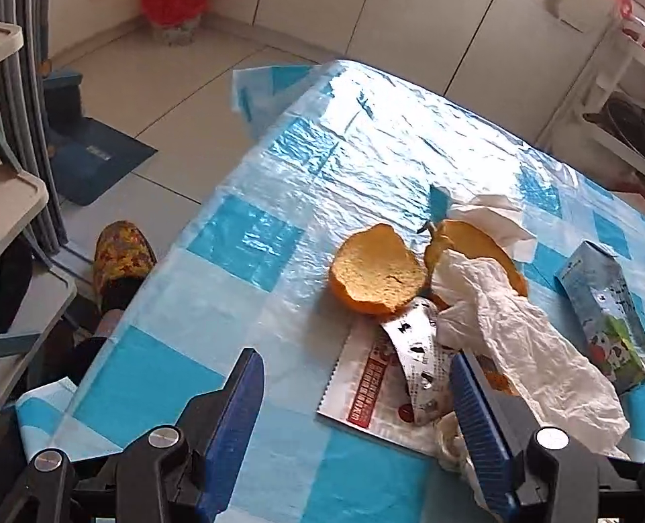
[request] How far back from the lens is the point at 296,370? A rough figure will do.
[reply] about 0.20 m
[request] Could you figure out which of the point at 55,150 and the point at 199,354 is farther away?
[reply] the point at 55,150
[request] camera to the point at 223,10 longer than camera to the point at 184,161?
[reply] yep
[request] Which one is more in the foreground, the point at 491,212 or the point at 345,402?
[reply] the point at 345,402
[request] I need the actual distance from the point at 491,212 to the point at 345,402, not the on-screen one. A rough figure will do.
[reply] about 0.15 m
